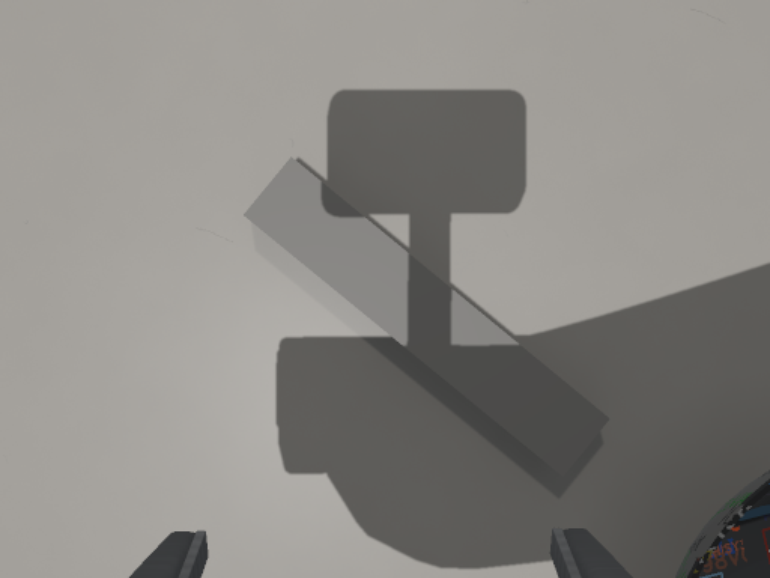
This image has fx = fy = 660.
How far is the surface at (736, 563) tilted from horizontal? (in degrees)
0 degrees

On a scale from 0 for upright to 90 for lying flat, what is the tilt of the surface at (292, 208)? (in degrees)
90 degrees

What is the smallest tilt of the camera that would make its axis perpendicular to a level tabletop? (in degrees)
1 degree

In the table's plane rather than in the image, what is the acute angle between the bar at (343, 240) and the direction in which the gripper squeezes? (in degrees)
40 degrees

